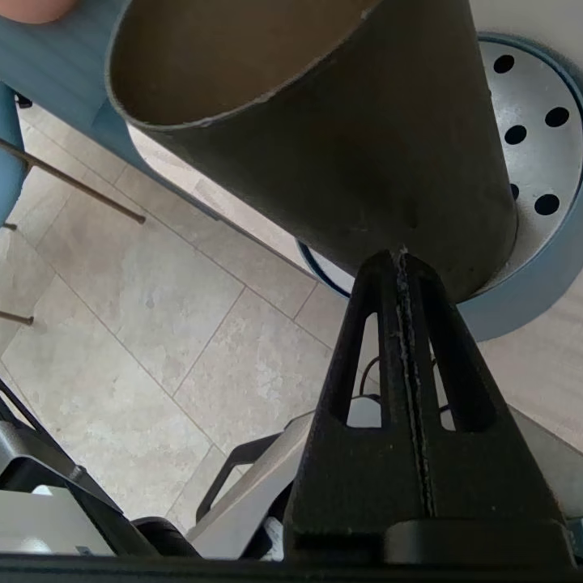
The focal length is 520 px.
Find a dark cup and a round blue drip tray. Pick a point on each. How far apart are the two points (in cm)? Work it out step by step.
Dark cup: pixel (320, 129), depth ≈ 9.3 cm
Round blue drip tray: pixel (556, 235), depth ≈ 16.7 cm
Difference in the image plane ≈ 7.3 cm
Depth difference = 16.7 − 9.3 = 7.4 cm
Straight-line distance = √(difference in the image plane² + depth difference²) = √(7.3² + 7.4²) = 10.4 cm
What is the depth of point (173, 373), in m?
1.348
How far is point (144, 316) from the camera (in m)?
1.465
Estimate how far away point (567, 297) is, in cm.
21.0
